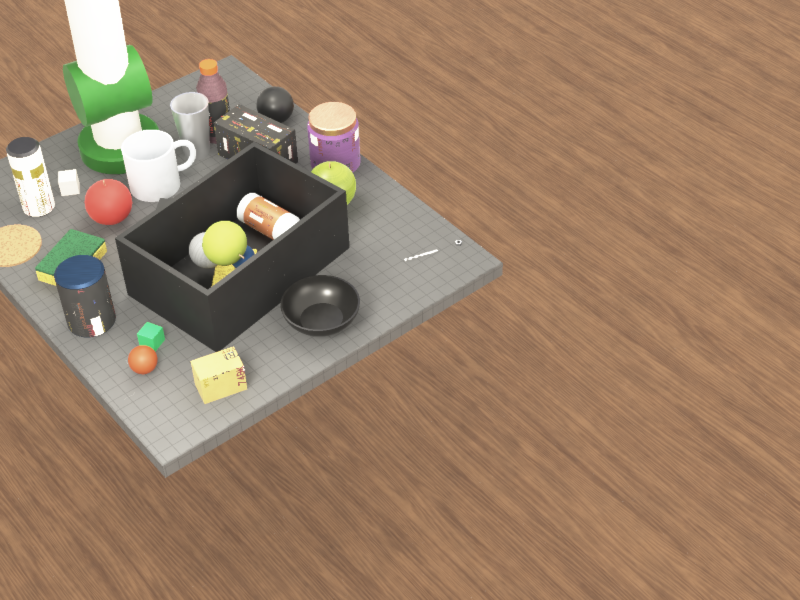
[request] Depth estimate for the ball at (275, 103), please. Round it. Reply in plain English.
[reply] Somewhere near 2.4 metres.
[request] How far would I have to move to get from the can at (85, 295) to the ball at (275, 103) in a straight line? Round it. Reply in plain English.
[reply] Estimated: 0.6 metres.
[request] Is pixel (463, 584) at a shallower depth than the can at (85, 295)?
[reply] No.
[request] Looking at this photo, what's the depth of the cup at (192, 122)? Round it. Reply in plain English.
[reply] Close to 2.3 metres.
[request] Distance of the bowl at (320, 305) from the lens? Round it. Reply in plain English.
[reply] 2.1 metres from the camera.
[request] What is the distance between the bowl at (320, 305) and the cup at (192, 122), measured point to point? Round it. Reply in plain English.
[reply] Around 0.4 metres.
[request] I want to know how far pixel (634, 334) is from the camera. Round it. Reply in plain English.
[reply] It's about 3.2 metres away.
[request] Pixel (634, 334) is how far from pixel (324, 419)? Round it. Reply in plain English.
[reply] Around 0.8 metres, point to point.
